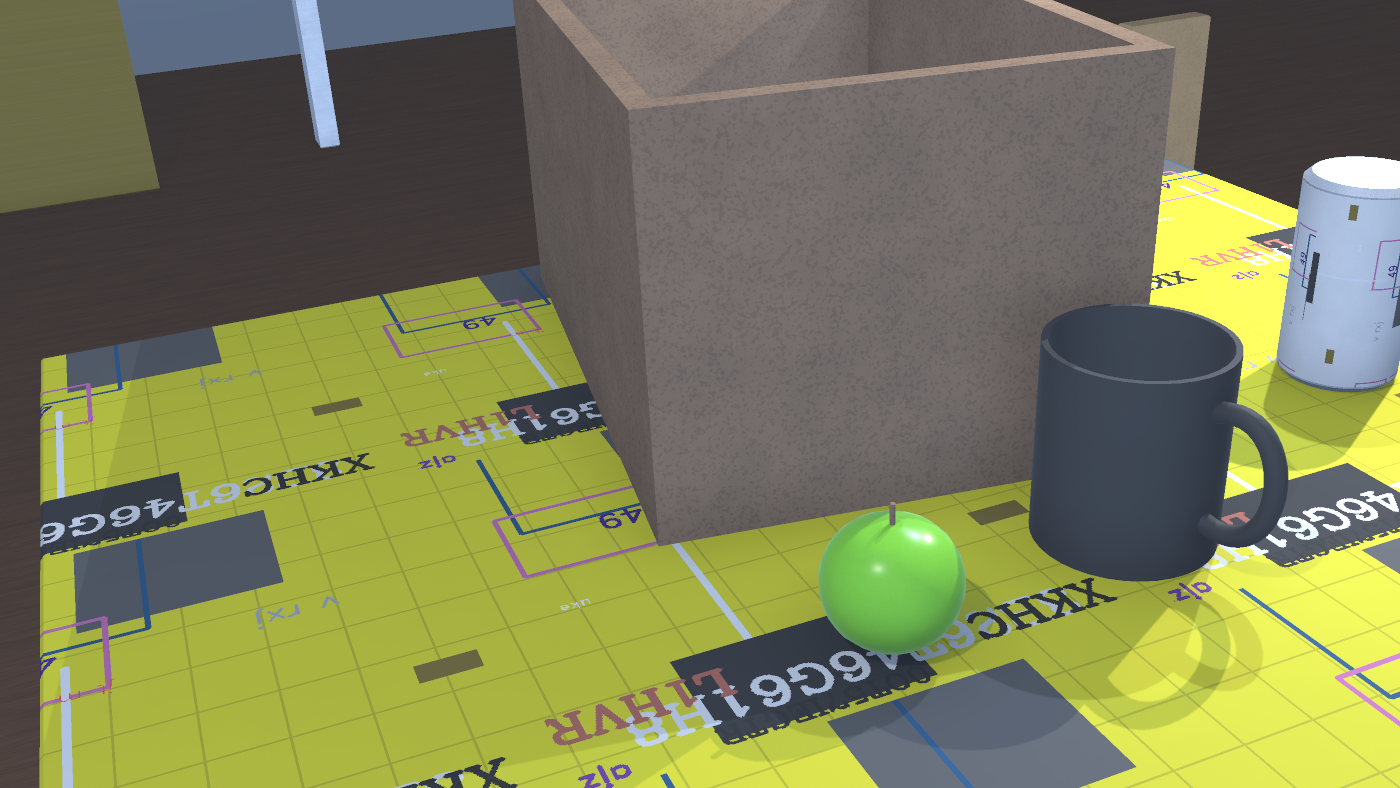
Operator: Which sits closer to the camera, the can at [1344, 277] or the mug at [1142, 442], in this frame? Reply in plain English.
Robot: Should be the mug.
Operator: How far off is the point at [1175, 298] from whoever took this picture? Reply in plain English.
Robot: That's 947 millimetres.
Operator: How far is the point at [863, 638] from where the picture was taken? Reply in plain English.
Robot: It's 597 millimetres away.
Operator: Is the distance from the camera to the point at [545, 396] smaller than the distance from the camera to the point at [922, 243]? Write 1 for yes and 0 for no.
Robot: 0
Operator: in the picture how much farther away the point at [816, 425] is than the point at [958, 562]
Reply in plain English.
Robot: It's 95 millimetres deeper.
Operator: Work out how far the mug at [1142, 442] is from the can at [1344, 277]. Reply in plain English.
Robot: Looks like 242 millimetres.
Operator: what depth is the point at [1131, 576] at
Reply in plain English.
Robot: The point at [1131, 576] sits about 656 millimetres away.
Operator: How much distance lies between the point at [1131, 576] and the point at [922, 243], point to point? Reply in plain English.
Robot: approx 182 millimetres
